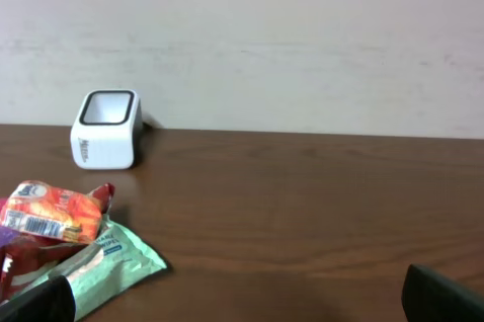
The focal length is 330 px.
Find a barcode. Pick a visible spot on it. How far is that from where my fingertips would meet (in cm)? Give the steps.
Where the fingertips would meet: at (229, 301), depth ≈ 9.5 cm
Barcode: at (43, 227), depth ≈ 25.9 cm
Forward = object depth - fingertip depth = 25.9 - 9.5 = 16.4 cm
Right of the fingertips ≈ -14.8 cm
Down from the fingertips ≈ 0.2 cm
Distance = √(forward² + right² + down²) = √(16.4² + (-14.8)² + 0.2²) = 22.1 cm
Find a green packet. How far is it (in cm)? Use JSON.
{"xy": [116, 261], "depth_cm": 27.4}
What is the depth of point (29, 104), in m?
0.605
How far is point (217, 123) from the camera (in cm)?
60.3
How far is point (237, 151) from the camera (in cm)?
53.7
